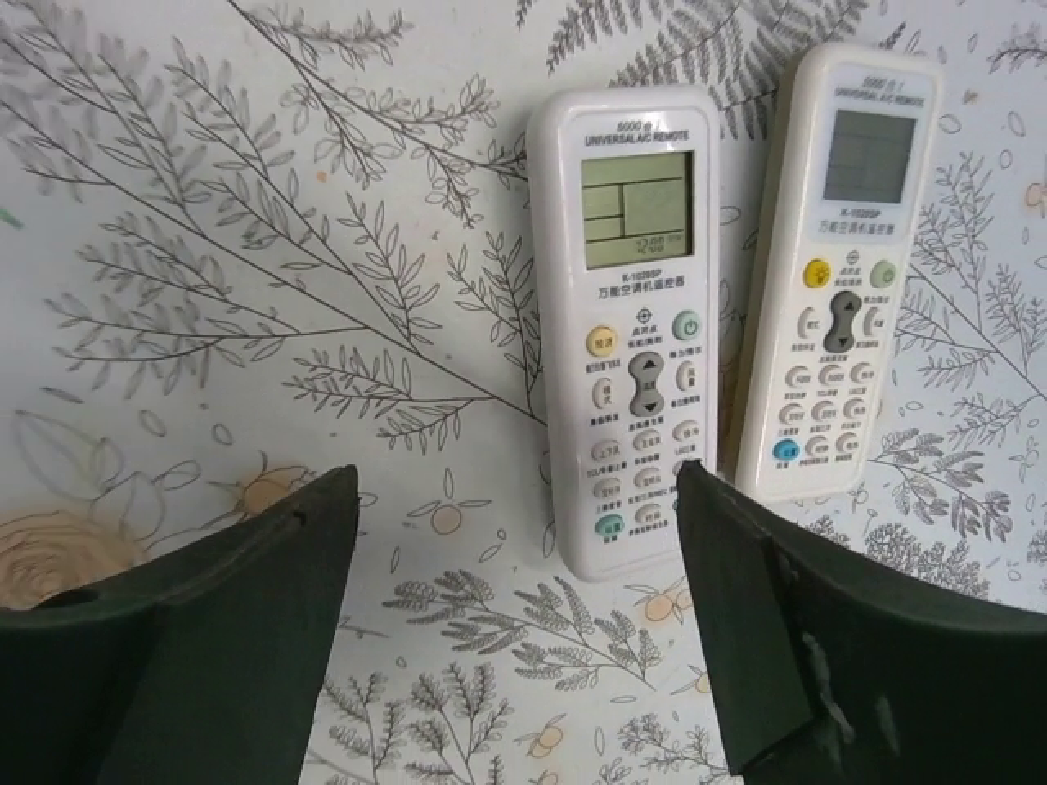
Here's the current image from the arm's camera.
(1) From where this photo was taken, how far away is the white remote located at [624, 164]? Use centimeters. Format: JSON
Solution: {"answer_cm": 15.4}
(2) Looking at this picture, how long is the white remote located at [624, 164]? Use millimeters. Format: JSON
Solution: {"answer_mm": 129}
